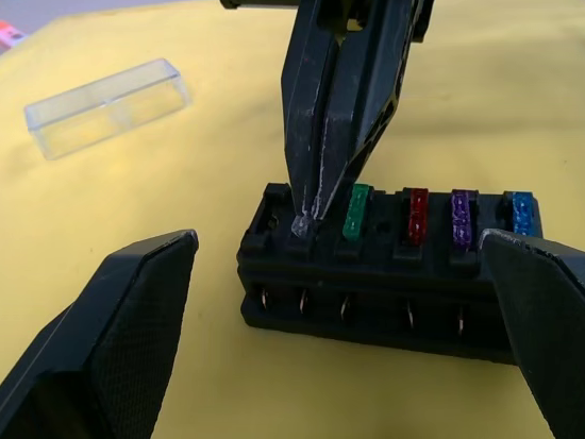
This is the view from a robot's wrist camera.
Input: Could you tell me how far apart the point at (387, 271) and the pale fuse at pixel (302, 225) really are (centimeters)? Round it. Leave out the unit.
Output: 3
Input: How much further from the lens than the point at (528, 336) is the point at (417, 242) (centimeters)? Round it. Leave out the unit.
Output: 4
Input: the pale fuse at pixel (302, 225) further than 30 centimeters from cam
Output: nope
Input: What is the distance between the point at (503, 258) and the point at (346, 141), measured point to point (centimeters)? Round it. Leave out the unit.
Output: 5
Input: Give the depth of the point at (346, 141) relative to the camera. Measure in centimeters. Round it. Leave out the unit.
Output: 11
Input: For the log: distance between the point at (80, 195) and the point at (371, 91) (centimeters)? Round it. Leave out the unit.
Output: 17
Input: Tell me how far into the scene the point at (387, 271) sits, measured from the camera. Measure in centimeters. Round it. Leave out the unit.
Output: 12
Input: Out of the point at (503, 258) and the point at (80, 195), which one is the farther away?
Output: point at (80, 195)
